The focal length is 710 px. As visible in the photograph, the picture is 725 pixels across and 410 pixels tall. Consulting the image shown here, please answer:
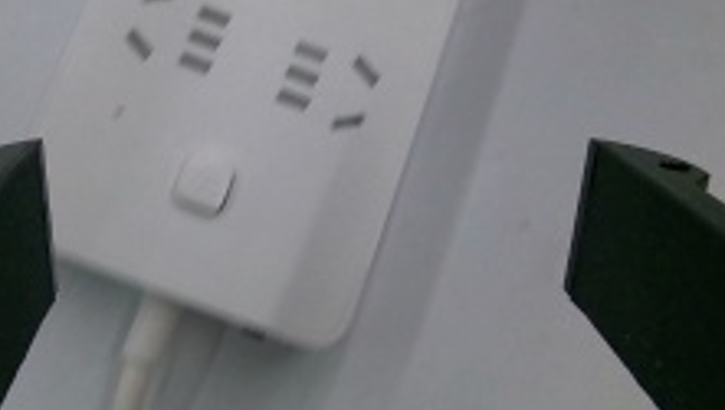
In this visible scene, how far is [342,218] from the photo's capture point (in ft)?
0.553

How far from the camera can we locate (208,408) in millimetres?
185

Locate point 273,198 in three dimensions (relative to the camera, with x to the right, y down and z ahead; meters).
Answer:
(-0.021, -0.002, 0.166)

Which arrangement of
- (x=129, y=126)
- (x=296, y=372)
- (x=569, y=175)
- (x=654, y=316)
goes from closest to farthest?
(x=654, y=316)
(x=129, y=126)
(x=296, y=372)
(x=569, y=175)

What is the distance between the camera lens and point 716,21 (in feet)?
0.753

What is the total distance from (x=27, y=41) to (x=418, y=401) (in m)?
0.146

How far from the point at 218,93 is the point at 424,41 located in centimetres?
5.3

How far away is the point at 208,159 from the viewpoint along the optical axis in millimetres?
163

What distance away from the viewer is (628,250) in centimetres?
10.1

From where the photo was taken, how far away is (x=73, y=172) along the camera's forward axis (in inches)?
6.16

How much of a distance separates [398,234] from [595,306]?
0.094 metres

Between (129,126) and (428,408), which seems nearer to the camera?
(129,126)

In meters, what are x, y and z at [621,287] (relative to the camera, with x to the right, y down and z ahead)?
(0.034, 0.011, 0.103)

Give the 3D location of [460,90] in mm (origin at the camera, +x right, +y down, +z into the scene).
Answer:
(27, -33, 210)

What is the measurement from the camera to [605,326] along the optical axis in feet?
0.353

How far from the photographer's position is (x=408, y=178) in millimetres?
204

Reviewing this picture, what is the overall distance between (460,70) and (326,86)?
5.4cm

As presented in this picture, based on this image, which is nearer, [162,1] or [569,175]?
[162,1]

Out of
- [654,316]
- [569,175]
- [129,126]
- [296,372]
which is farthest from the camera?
[569,175]

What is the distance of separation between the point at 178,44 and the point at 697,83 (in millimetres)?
154

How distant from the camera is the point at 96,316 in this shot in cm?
18.1

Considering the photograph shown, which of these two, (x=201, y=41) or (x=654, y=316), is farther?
(x=201, y=41)

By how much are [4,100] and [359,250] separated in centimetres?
10.5
